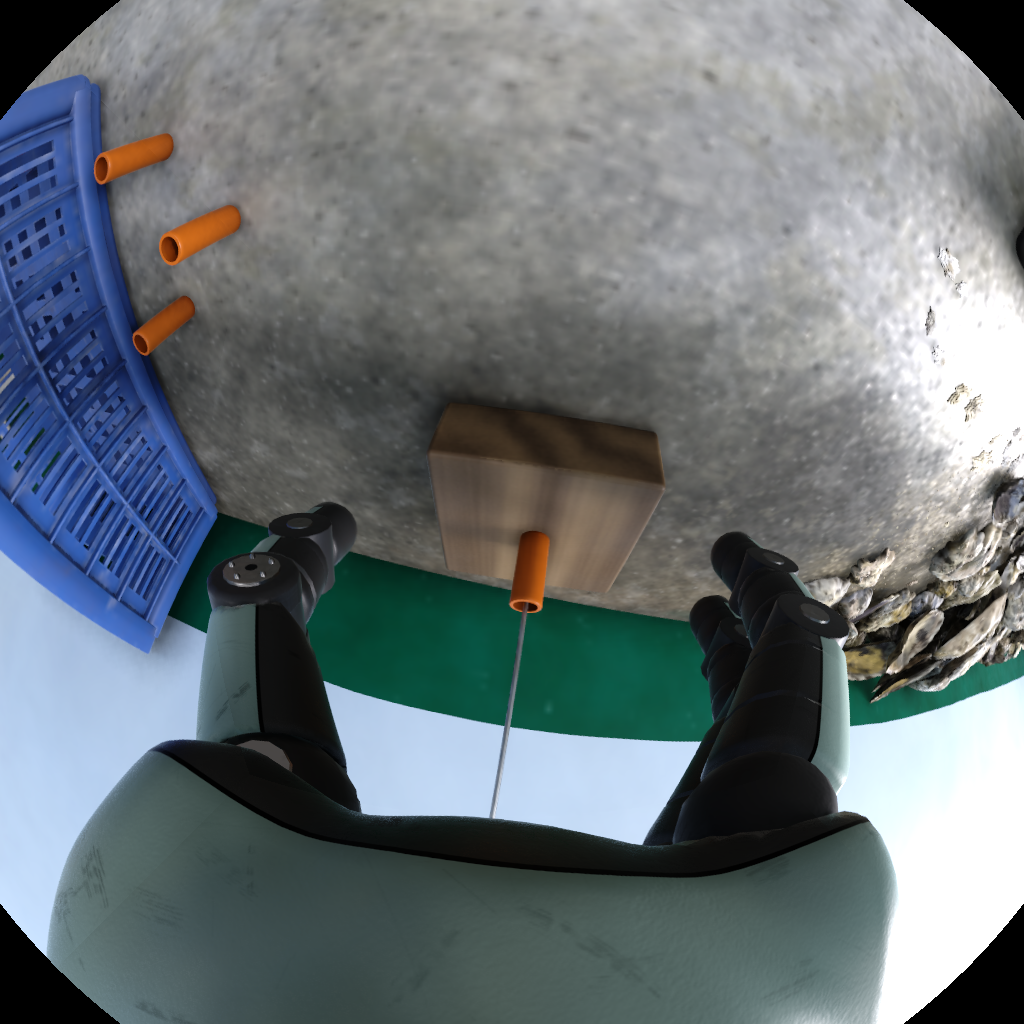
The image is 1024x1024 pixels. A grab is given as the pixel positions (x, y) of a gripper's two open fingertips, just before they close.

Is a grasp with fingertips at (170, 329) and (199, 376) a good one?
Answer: No

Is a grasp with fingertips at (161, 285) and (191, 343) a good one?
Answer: Yes

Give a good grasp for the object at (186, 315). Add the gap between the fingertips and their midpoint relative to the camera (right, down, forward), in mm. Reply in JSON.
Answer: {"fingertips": [[162, 289], [191, 339]], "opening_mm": 38, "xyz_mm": [-191, -113, 142]}

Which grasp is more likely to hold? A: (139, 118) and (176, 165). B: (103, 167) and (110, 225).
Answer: A

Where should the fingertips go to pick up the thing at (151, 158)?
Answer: [[151, 117], [152, 185]]

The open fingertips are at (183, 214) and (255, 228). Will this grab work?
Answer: Yes

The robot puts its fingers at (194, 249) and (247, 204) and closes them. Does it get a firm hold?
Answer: Yes

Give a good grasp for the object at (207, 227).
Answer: [[207, 191], [227, 258]]

